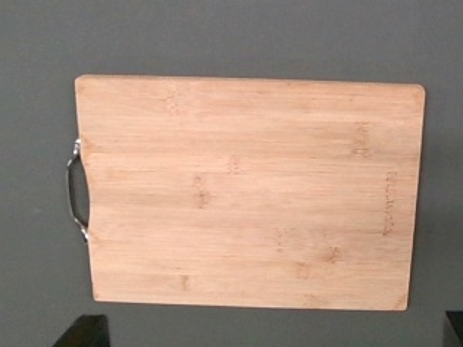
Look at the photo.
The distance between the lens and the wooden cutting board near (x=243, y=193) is 22 inches.
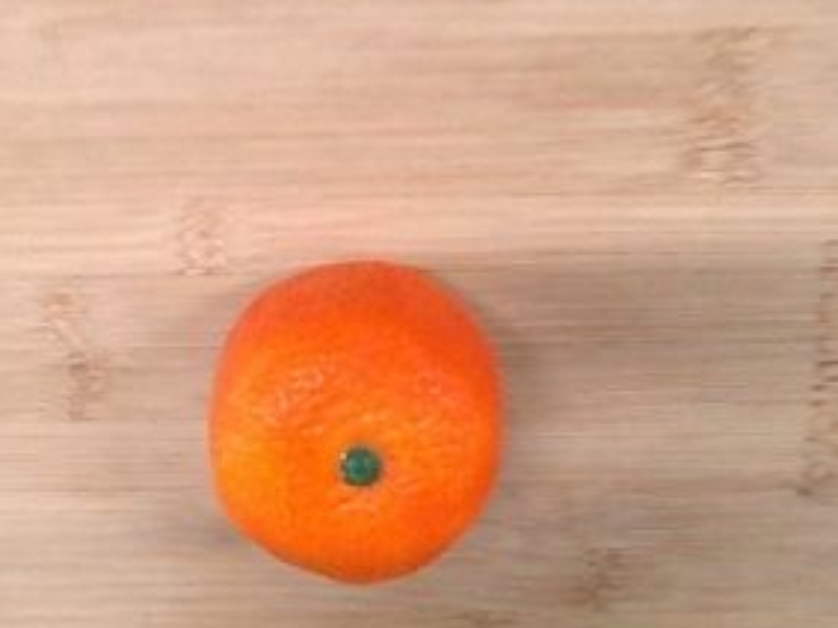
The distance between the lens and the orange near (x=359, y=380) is 9 inches.
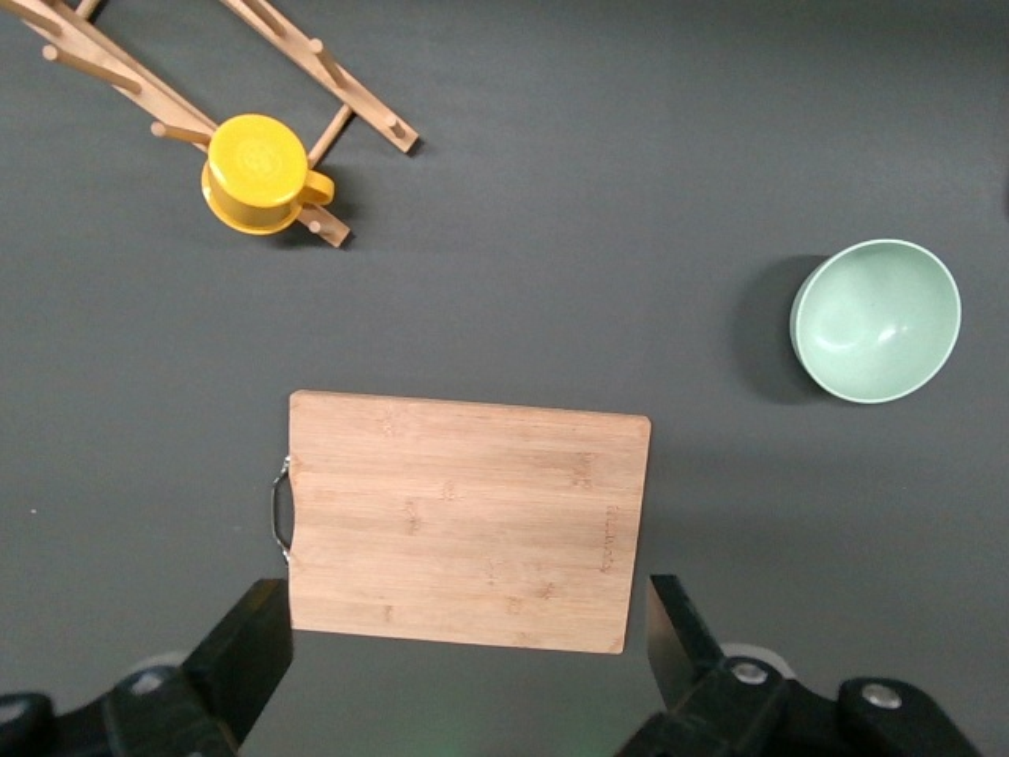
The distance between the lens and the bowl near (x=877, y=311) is 21 inches.
